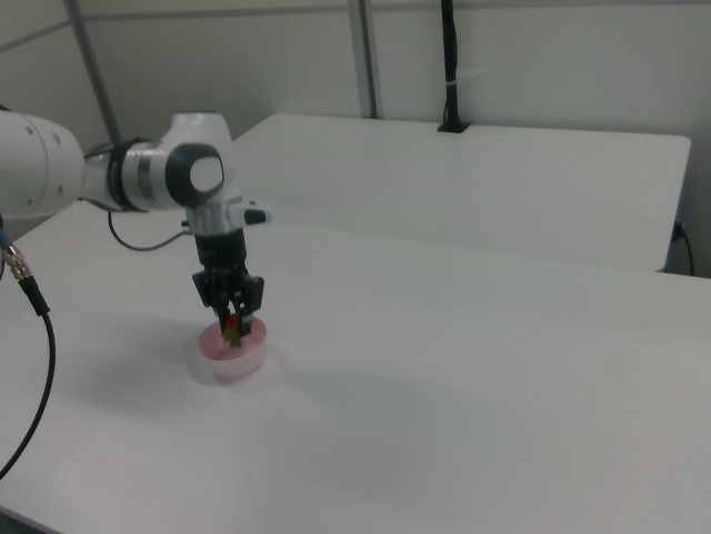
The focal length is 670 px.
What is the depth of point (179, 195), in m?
0.908
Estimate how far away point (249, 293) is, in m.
1.041
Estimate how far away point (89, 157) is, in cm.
91.1
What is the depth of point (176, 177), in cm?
89.7
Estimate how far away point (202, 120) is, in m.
0.963
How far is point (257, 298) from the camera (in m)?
1.058
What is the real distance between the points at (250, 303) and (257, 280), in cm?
3.7
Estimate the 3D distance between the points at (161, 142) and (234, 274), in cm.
23.4
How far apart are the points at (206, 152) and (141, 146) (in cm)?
8.8
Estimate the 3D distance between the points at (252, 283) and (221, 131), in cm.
23.1
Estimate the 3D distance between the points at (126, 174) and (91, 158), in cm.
5.1
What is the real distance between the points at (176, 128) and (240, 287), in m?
0.265
